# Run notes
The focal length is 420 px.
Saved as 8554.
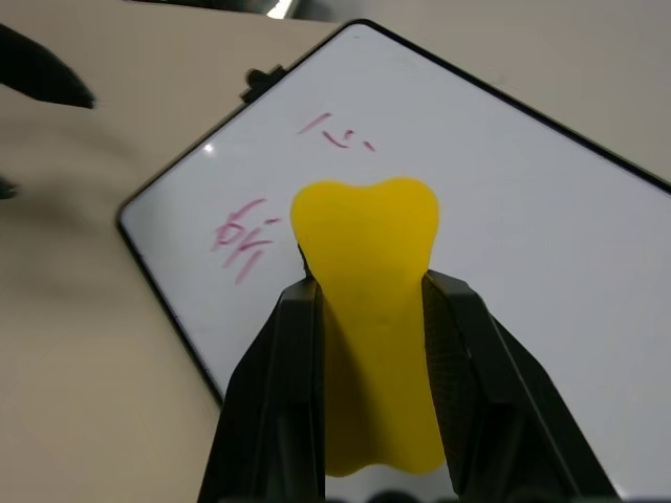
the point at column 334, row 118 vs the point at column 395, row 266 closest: the point at column 395, row 266
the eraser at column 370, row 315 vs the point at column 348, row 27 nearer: the eraser at column 370, row 315
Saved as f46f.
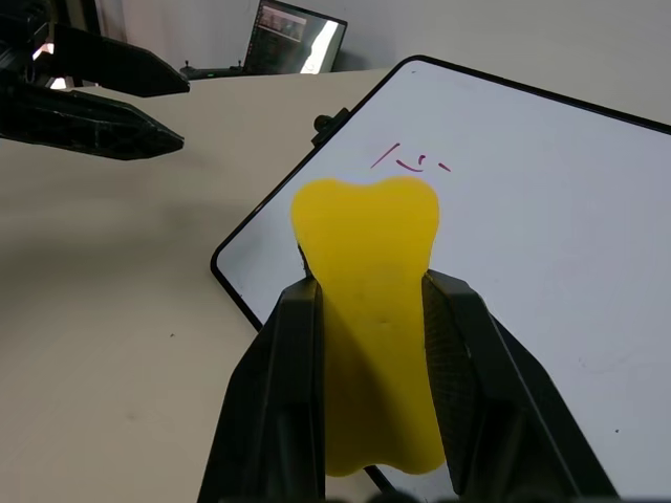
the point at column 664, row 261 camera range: 15cm
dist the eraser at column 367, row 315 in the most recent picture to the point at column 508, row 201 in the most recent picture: 13cm
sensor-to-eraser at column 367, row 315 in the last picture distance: 9cm
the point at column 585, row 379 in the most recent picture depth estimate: 15cm
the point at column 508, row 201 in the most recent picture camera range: 19cm
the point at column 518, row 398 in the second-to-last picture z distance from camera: 6cm
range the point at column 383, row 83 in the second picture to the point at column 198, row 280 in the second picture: 17cm
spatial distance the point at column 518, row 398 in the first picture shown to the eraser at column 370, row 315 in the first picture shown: 4cm
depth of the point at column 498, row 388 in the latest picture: 6cm
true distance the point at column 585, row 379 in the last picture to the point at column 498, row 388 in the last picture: 11cm
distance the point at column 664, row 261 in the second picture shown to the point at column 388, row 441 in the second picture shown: 14cm
